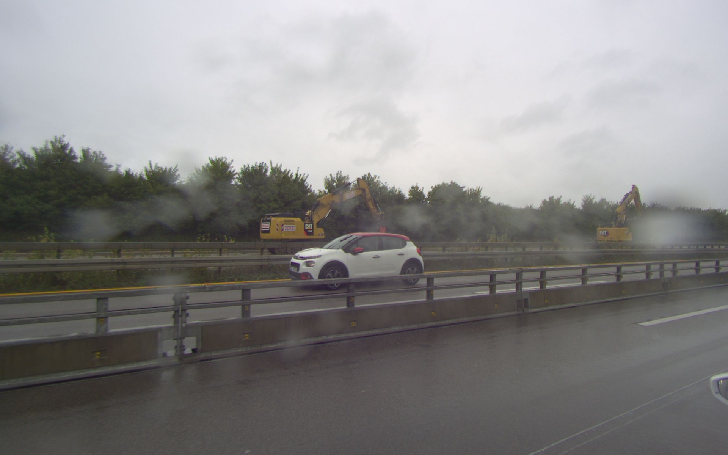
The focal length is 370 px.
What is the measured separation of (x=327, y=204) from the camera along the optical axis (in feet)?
93.2

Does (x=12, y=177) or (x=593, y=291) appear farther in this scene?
(x=12, y=177)

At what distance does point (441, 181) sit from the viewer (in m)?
51.3

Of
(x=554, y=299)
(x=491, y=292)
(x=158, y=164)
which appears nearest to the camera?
(x=491, y=292)

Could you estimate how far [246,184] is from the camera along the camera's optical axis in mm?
37344

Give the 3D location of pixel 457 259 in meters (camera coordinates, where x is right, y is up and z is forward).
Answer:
(4.19, -1.31, 17.21)

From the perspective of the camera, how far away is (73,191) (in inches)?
1145

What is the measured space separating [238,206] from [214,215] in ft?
8.92

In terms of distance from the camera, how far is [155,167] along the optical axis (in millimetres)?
34196

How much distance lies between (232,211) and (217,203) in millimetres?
1550

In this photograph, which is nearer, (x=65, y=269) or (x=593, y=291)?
(x=593, y=291)

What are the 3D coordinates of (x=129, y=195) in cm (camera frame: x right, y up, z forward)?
(-1991, 280, 3127)

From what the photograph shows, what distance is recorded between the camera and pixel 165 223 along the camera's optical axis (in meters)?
32.7

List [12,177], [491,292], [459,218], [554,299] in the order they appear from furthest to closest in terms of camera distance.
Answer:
[459,218], [12,177], [554,299], [491,292]

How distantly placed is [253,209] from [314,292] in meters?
28.8

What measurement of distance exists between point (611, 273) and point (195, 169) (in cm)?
3532

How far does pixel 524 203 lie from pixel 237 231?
1814 inches

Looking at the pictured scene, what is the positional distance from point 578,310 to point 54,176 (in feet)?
117

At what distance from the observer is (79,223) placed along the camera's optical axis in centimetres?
2994

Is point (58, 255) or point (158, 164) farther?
point (158, 164)

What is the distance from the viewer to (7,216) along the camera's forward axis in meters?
27.2

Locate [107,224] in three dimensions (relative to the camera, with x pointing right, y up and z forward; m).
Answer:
(-21.12, 0.45, 30.40)

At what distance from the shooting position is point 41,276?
31.0 feet
